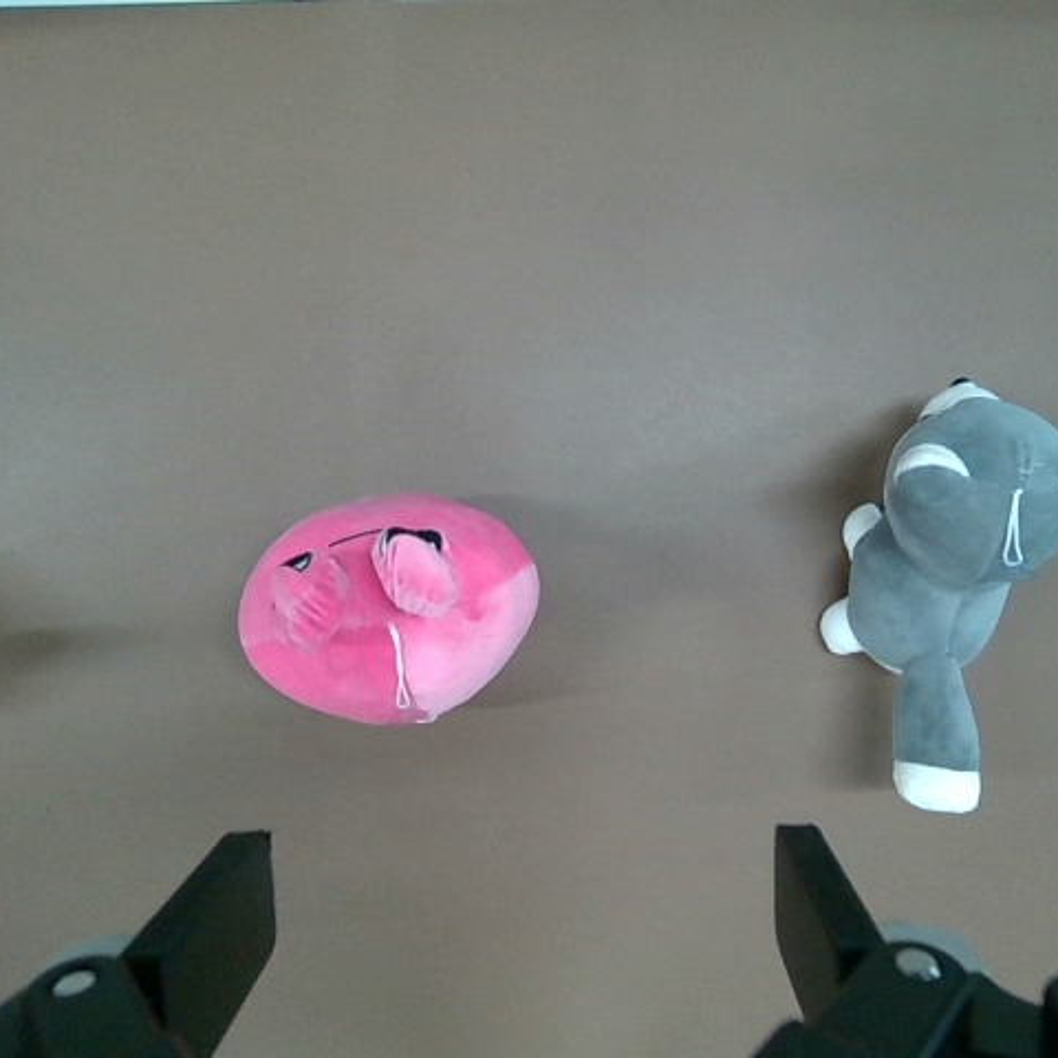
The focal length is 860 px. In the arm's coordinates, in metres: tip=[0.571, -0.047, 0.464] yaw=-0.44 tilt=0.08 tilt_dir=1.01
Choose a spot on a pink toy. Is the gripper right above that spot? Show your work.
Pink toy: pixel (386, 605)
Spot straight below the gripper: (554, 588)
Error right in the picture ≈ -0.090 m
Error up in the picture ≈ 0.008 m
Picture right, in the arm's axes = (cos(yaw), sin(yaw)) = (cos(-0.44), sin(-0.44)) = (0.905, -0.426)
Picture up, in the arm's axes = (-sin(yaw), cos(yaw)) = (0.426, 0.905)
Move = error right × picture right + error up × picture up = -0.090 × (0.905, -0.426) + 0.008 × (0.426, 0.905) = (-0.078, 0.046) m
New position = tip + move = (0.571, -0.047) + (-0.078, 0.046) = (0.493, -0.001) m
Length of the move = √((-0.078)² + 0.046²) = 0.091 m
Lined up (within 0.02 m)? 0.091 ≥ 0.02, so no
